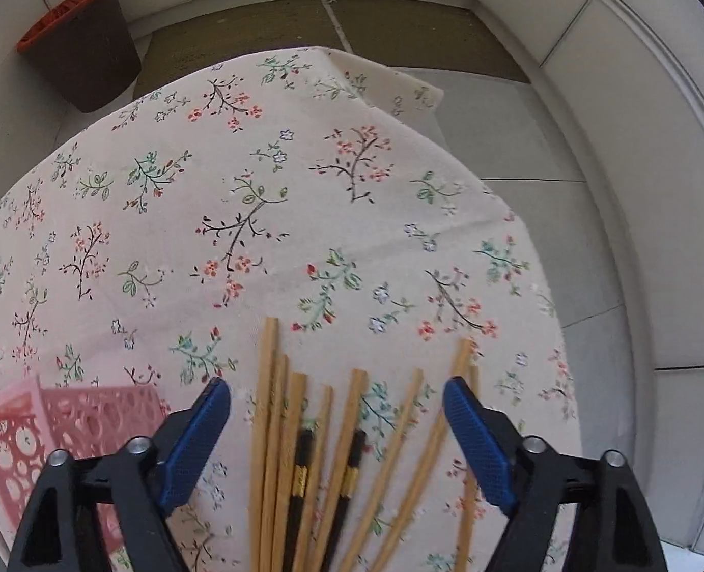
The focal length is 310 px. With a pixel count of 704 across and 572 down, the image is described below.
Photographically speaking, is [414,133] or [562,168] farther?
[562,168]

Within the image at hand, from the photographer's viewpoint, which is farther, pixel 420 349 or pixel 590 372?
pixel 590 372

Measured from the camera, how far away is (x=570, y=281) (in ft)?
1.63

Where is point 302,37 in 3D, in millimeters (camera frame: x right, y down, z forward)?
(-106, -579, 555)

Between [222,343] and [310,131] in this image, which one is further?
[310,131]

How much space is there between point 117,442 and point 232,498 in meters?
0.08

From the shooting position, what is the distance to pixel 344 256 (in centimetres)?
18.3

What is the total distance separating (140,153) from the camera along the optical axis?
0.17 m

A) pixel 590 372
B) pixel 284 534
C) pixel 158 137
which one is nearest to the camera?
pixel 284 534

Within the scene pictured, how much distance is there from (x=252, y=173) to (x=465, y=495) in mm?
246

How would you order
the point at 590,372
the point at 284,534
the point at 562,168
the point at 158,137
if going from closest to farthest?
the point at 284,534, the point at 158,137, the point at 590,372, the point at 562,168

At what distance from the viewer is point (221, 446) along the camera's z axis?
0.499ft

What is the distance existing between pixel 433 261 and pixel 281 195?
0.334 ft

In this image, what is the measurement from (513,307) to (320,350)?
12.7cm

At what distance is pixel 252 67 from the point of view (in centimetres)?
19.1

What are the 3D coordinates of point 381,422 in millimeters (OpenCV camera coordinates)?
(17, 77, 165)

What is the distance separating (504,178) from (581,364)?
0.38m

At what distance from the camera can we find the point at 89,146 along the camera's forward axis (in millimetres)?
168

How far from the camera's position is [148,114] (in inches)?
6.88

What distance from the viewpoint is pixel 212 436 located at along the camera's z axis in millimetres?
84

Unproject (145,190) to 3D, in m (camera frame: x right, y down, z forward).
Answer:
(-0.137, -0.066, 0.170)

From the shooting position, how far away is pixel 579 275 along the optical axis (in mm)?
503

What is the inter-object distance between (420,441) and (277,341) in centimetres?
10.1
